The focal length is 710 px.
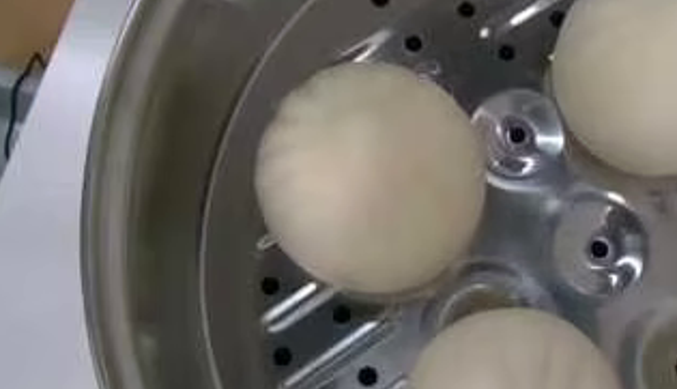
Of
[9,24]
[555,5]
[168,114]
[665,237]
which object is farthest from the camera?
[9,24]

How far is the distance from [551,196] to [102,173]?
145mm

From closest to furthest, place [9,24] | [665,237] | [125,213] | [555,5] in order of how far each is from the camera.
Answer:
[125,213] → [665,237] → [555,5] → [9,24]

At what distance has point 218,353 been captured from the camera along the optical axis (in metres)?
0.241

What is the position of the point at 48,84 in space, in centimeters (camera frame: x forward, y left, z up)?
(47.0, 16.7, 6.2)

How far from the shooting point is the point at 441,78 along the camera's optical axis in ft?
0.865

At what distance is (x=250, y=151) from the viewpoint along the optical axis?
259mm

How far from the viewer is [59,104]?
465 millimetres

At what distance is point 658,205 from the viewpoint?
244mm

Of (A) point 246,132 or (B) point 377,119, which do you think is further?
(A) point 246,132

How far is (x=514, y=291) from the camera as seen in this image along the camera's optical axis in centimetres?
24.3

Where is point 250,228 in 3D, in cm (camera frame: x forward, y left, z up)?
(25.5, 2.9, -1.2)

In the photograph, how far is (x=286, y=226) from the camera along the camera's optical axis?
0.714ft

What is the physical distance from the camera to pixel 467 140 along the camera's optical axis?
22.2cm

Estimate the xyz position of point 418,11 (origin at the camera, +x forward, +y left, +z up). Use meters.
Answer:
(0.271, -0.030, 0.067)

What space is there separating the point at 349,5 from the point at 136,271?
0.131m

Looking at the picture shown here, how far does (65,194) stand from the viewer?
445 millimetres

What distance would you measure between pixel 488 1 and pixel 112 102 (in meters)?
0.141

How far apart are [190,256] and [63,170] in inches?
9.44

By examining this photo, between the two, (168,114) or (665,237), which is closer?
(168,114)

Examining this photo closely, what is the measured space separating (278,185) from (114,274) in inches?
2.05

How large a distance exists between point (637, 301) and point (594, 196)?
0.135 feet

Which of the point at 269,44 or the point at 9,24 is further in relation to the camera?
the point at 9,24
